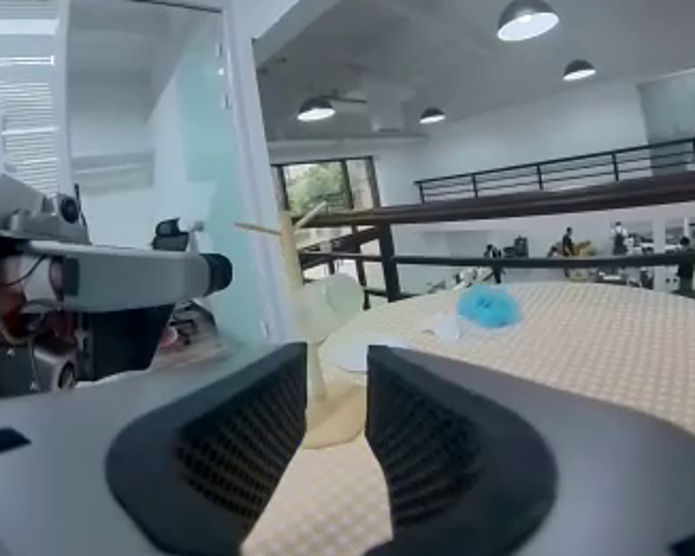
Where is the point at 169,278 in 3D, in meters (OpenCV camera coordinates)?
(-0.084, 0.003, 0.143)

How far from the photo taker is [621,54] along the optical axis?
360.5cm

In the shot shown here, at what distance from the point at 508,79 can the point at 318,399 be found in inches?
266.30

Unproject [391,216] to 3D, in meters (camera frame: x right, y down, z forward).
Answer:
(0.195, -0.270, 1.406)

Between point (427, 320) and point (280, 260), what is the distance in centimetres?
129.6

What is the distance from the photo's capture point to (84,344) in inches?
6.97

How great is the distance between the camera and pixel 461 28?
3963 millimetres

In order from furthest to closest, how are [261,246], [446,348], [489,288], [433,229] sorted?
1. [433,229]
2. [261,246]
3. [489,288]
4. [446,348]

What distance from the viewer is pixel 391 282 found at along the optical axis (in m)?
1.530

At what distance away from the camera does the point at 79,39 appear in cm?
109.1

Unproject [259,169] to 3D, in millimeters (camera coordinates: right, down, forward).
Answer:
(-519, -616, 1752)

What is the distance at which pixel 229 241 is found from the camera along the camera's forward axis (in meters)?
2.067

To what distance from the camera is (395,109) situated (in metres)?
4.727

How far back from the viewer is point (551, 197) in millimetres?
894

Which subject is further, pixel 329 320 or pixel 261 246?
pixel 261 246

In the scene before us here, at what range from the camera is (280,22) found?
4.730 feet

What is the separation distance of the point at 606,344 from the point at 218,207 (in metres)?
2.134

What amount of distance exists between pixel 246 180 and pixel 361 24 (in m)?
3.636

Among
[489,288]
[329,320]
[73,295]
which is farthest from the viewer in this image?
[489,288]

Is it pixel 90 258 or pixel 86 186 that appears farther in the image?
pixel 86 186

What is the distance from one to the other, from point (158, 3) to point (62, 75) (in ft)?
2.304

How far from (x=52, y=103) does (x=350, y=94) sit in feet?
14.103

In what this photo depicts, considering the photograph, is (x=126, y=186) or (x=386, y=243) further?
(x=126, y=186)
